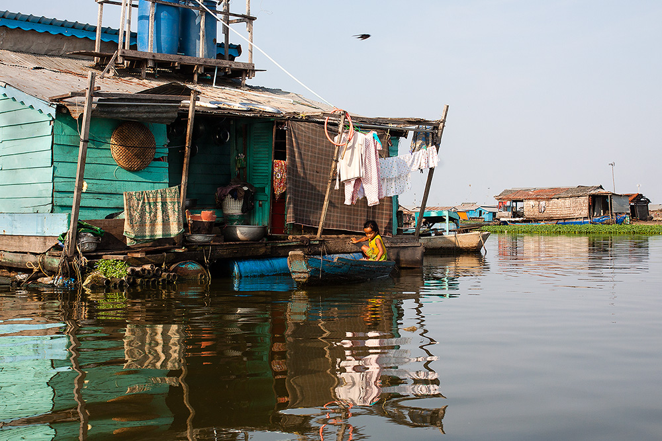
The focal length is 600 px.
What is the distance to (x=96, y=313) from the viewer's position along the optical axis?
7977mm

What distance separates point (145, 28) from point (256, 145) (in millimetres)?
5210

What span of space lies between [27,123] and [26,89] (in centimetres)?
72

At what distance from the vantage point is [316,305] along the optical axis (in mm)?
9266

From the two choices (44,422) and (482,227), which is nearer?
(44,422)

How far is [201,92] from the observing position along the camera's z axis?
46.8 feet

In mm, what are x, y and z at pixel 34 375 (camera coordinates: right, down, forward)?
(-2433, 1269, 4879)

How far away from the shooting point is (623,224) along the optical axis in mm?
44938

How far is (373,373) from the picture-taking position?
516 centimetres

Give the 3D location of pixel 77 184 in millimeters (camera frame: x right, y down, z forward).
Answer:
(-4242, -610, 9977)

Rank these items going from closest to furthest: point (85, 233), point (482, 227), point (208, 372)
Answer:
point (208, 372) → point (85, 233) → point (482, 227)

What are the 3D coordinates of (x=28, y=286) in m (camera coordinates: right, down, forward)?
(-5.46, 1.19, 10.74)

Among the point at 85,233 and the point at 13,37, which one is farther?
the point at 13,37

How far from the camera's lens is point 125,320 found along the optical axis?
7488mm

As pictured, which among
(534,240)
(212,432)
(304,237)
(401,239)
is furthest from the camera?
(534,240)

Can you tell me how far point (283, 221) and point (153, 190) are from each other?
389 centimetres

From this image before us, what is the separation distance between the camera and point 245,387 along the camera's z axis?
4.70 m

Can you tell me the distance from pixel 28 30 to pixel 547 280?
15.4 metres

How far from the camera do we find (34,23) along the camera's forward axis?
17.0m

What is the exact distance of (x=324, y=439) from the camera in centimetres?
365

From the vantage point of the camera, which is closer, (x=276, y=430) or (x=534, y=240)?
(x=276, y=430)

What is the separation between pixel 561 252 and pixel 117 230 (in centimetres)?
1654

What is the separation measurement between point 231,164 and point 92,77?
497 centimetres
